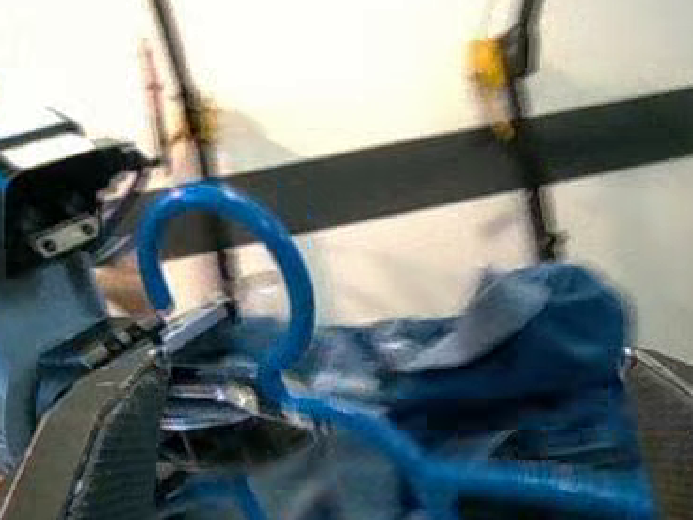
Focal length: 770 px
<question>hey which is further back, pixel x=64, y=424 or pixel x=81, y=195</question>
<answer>pixel x=81, y=195</answer>
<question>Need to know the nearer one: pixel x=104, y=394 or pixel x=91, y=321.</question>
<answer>pixel x=104, y=394</answer>
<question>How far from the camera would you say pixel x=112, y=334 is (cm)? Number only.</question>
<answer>27.1</answer>
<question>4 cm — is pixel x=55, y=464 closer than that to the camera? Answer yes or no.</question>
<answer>No</answer>
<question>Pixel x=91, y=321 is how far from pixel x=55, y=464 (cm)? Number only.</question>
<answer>20.5</answer>
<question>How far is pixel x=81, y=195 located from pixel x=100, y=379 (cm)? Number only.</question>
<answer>17.9</answer>
